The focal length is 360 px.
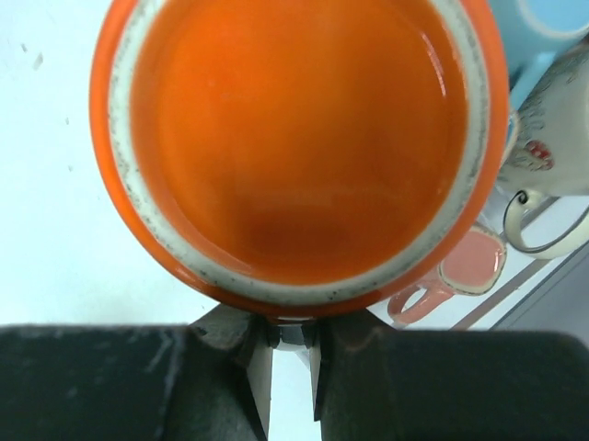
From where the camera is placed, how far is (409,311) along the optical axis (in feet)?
0.851

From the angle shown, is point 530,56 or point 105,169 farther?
point 530,56

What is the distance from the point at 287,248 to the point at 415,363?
0.054 m

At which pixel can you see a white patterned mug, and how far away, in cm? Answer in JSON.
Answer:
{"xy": [552, 119], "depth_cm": 21.8}

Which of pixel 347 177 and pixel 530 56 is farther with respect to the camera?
pixel 530 56

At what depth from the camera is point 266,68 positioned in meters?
0.074

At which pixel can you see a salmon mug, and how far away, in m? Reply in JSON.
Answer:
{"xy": [469, 266], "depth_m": 0.222}

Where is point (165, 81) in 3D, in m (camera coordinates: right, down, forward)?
(-0.028, -0.030, 0.076)

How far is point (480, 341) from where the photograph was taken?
0.033 meters

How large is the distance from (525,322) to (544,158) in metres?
0.235

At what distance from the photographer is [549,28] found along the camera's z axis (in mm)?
199

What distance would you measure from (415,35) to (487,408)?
0.221ft

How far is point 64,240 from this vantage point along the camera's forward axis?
13.17 inches

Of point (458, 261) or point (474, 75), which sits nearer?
point (474, 75)

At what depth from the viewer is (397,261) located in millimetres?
80

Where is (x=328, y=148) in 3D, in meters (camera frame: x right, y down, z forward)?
(0.007, -0.016, 0.077)

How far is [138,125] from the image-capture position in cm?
7.6

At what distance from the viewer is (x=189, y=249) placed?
0.265ft
